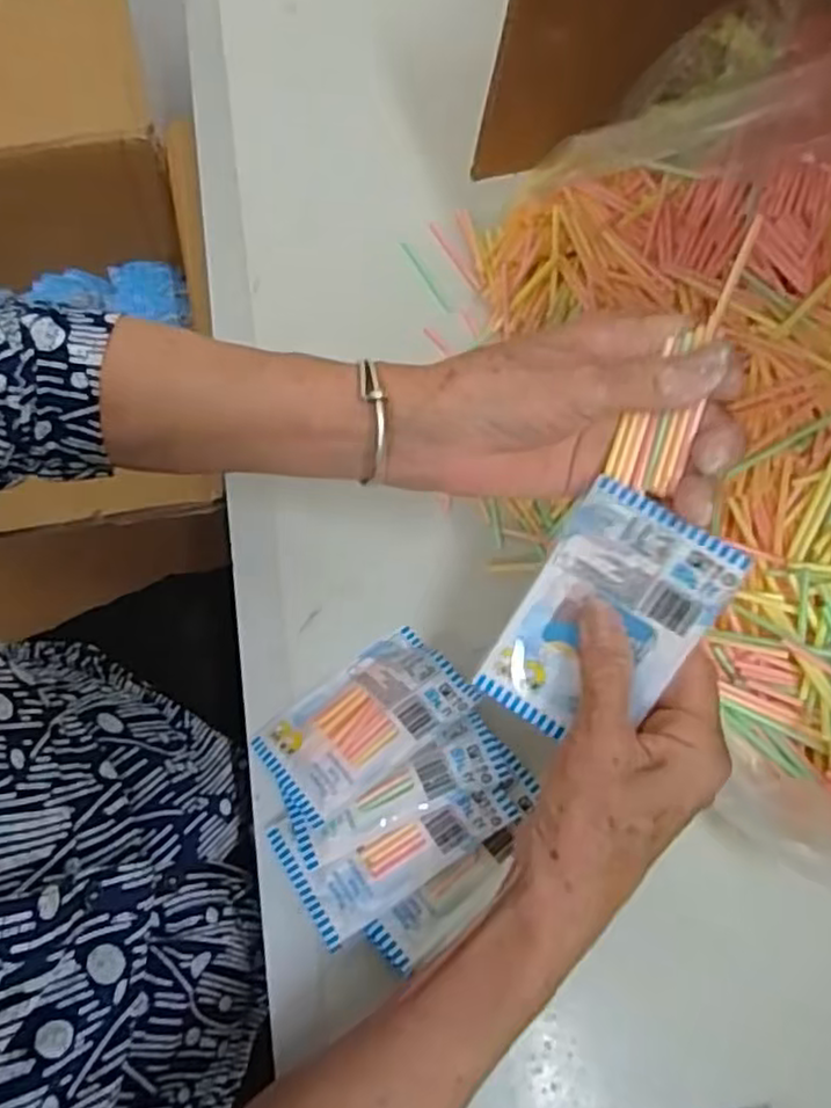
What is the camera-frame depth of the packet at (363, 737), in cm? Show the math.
Opposite edges: (280, 796), (452, 667)
True span parallel to the image plane ≈ 10.9 cm
Apparent span = √((452 − 280)² + (796 − 667)²) = 215 px
Focal length ≈ 800 px
Depth = focal length × true span ÷ apparent span = 800 × 10.9 ÷ 215 = 40.6 cm
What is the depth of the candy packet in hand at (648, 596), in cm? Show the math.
Opposite edges: (671, 512), (545, 735)
True span parallel to the image plane ≈ 10.5 cm
Apparent span = √((671 − 545)² + (735 − 512)²) = 256 px
Depth = focal length × true span ÷ apparent span = 800 × 10.5 ÷ 256 = 32.8 cm
